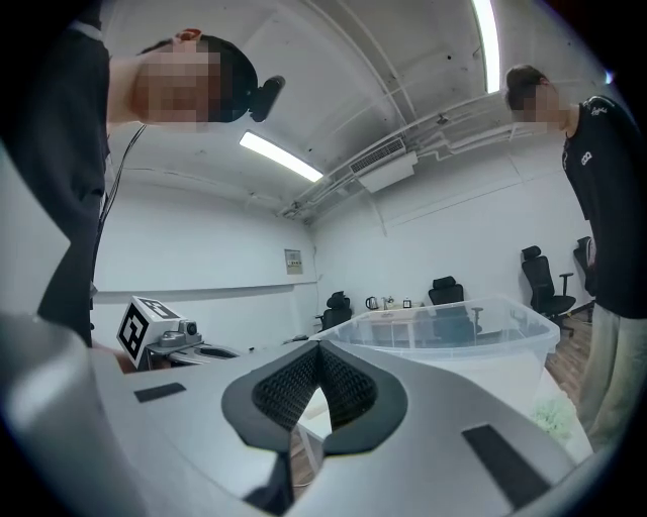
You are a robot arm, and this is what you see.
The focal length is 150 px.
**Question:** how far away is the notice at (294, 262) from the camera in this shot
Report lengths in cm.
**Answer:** 317.9 cm

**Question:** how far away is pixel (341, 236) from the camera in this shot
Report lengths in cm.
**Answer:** 324.3 cm

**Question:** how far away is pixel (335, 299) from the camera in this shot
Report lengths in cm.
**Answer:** 209.1 cm

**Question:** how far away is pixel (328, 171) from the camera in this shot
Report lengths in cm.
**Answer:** 262.8 cm

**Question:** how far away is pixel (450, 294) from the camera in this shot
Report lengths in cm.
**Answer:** 177.5 cm

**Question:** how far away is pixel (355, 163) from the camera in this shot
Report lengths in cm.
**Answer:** 201.9 cm

